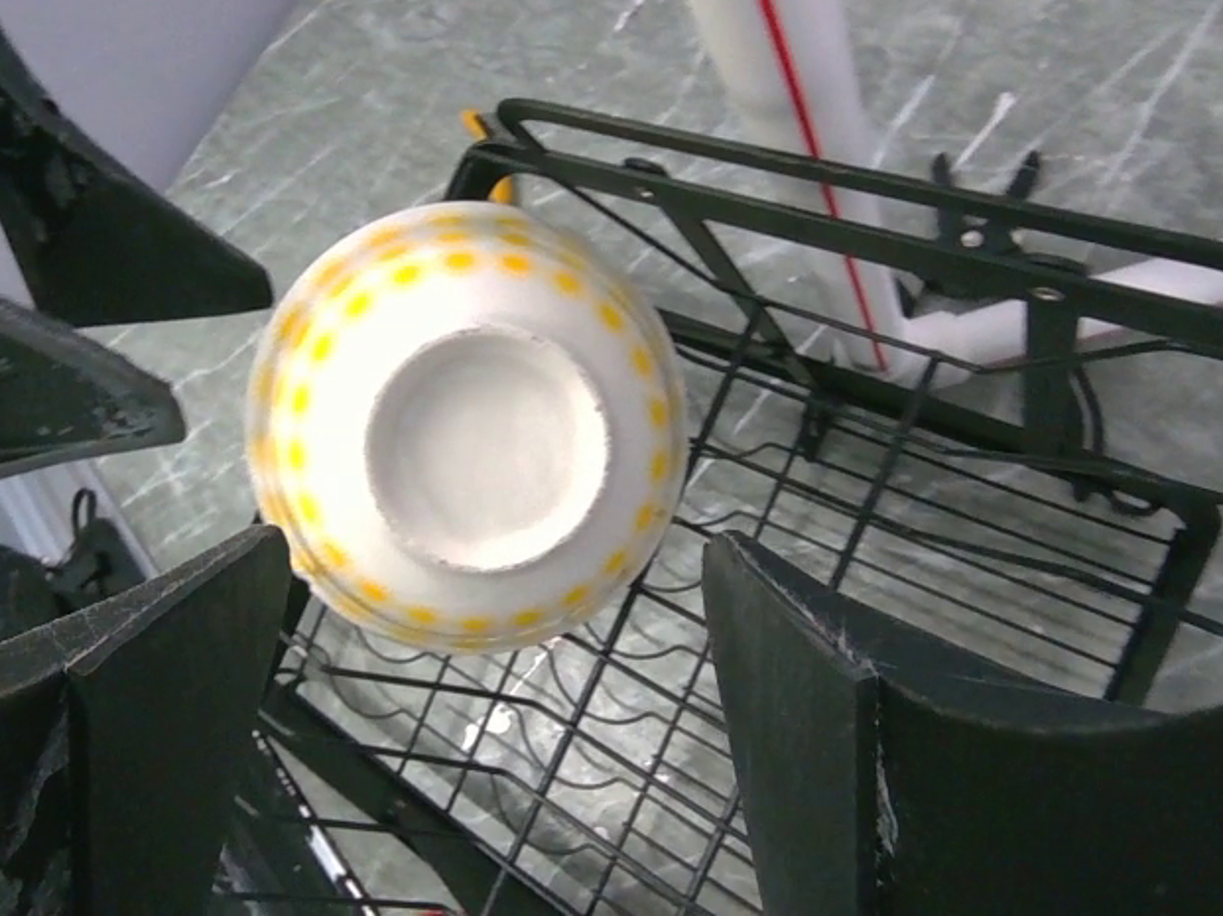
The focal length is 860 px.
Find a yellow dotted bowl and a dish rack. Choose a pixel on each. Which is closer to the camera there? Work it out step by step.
Yellow dotted bowl: at (467, 402), depth ≈ 17.6 cm
Dish rack: at (526, 767), depth ≈ 45.7 cm
Comparison: 17.6 < 45.7
Closer: yellow dotted bowl
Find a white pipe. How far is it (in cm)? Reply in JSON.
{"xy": [771, 18], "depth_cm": 14.5}
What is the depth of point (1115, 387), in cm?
37.0
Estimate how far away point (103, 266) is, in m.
0.260
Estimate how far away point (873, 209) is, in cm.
19.7
